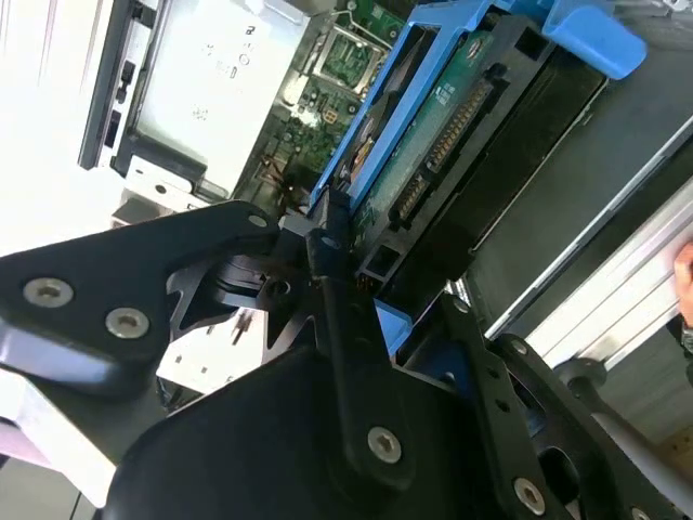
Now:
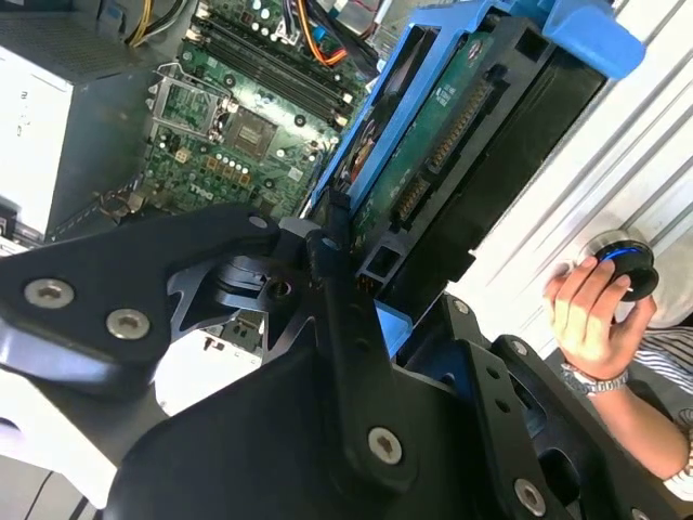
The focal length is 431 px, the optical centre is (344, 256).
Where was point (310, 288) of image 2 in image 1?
on the gripper
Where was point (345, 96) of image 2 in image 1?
hidden
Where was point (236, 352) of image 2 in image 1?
hidden
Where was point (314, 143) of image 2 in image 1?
hidden
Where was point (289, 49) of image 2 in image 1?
out of view
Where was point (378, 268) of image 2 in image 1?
moved
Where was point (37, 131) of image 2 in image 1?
[254, 72]
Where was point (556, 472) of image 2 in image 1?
on the gripper
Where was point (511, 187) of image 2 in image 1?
on the gripper
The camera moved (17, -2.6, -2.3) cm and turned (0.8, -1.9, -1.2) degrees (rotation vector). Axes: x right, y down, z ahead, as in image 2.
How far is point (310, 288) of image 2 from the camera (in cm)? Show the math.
Match in image 1: it moves with the camera, so can't triangulate
Depth: about 10.6 cm
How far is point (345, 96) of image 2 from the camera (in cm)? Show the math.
Match in image 1: hidden, so can't triangulate
Depth: about 38.2 cm
